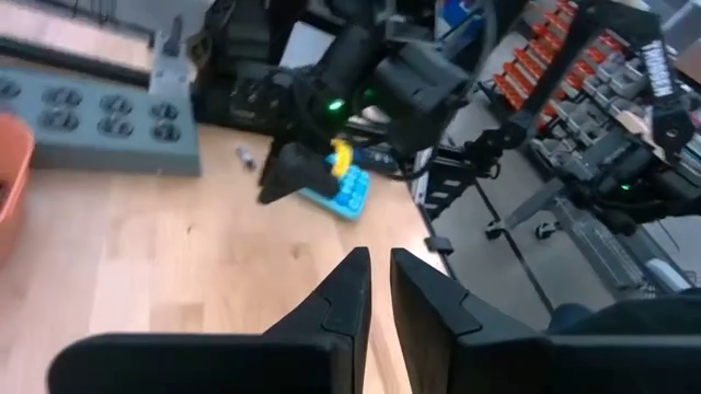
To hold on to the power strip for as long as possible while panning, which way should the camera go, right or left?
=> Left
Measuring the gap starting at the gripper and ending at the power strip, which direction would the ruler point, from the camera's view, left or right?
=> Left
